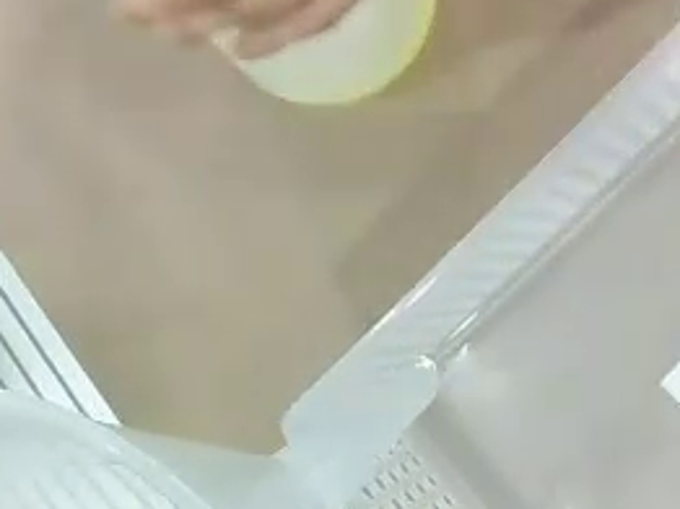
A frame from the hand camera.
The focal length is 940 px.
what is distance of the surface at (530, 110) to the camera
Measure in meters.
0.416 meters
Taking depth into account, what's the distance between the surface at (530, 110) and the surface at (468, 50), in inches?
1.6 inches
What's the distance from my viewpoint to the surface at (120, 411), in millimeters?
529 millimeters
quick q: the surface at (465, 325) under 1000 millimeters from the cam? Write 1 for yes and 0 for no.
1
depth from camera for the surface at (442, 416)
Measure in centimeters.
44.0 centimeters
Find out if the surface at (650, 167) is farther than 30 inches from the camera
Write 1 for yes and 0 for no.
0
